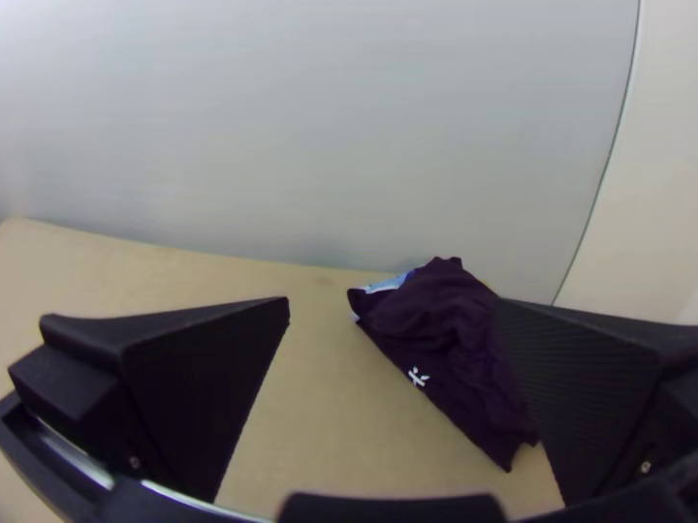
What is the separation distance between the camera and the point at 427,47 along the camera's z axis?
17.79 inches

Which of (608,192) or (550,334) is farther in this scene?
(608,192)

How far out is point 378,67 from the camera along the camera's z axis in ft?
1.540

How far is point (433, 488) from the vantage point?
27.1 centimetres

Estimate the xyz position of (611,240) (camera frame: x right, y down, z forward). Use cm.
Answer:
(60.9, -3.1, 60.4)

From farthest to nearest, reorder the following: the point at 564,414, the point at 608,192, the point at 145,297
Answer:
the point at 608,192 → the point at 145,297 → the point at 564,414

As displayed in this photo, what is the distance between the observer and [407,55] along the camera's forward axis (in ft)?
1.508

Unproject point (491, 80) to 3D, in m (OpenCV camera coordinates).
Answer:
(0.245, -0.315, 0.482)

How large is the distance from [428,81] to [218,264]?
0.478 meters

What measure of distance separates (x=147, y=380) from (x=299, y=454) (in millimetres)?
303

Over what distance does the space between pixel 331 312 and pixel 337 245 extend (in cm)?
17.8

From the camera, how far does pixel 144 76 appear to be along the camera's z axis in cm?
44.4

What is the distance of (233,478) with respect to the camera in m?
0.261

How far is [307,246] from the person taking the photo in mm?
634

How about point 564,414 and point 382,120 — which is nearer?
point 564,414

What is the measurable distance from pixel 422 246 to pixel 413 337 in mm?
309

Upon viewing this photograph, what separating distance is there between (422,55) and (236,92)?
31.6 cm

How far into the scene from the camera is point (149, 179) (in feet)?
1.789

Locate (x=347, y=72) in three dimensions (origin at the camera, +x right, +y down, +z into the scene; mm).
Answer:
(-10, -301, 473)

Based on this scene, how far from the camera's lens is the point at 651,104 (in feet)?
1.401

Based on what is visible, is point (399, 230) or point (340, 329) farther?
point (399, 230)

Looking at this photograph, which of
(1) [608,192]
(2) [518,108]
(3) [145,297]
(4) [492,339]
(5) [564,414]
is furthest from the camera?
(1) [608,192]

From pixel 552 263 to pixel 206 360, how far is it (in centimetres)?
83.1
